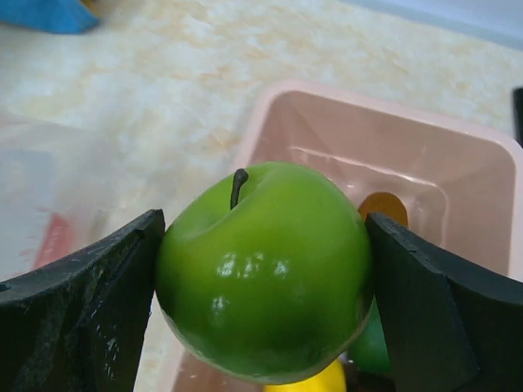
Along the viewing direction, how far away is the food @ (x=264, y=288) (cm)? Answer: About 10.0 centimetres from the camera.
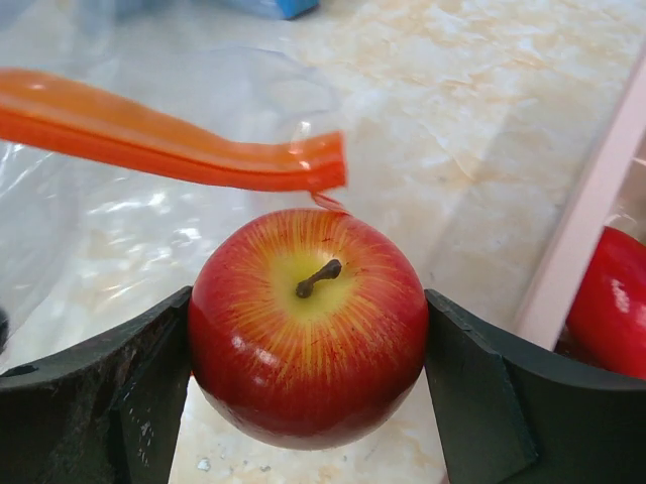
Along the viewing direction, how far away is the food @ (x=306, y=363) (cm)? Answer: About 10.0 centimetres from the camera.
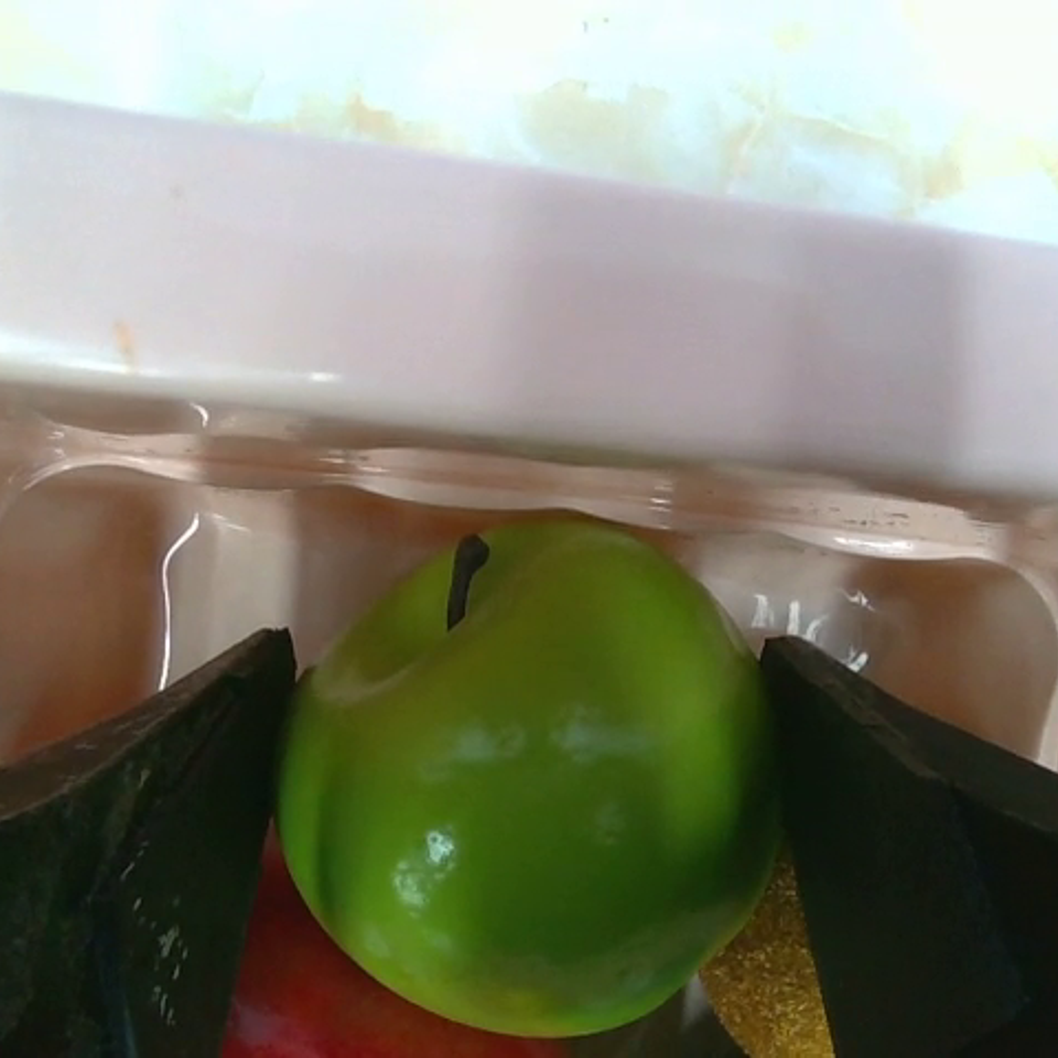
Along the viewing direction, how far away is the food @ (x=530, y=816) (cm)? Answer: About 10.3 centimetres from the camera.
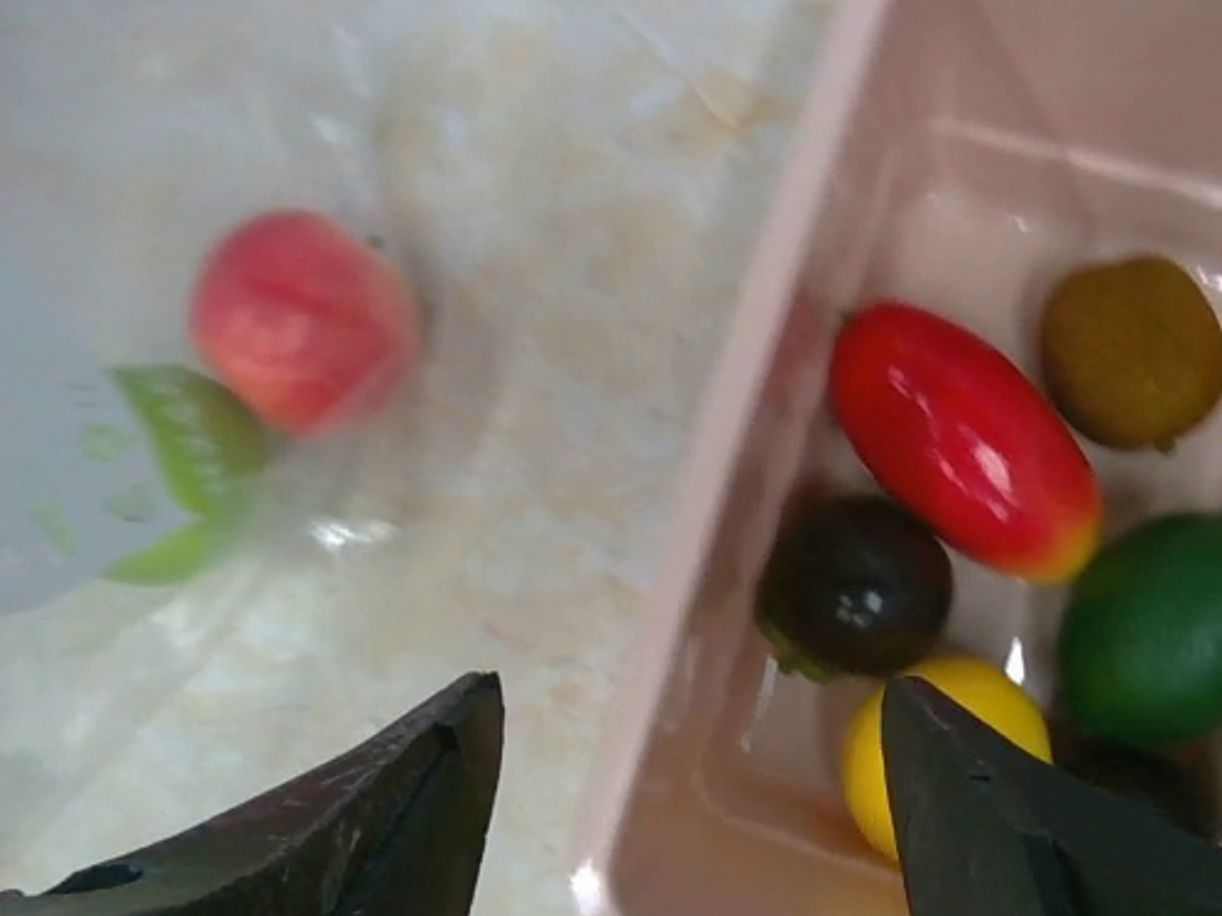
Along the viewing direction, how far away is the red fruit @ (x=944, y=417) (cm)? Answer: About 31.2 centimetres from the camera.
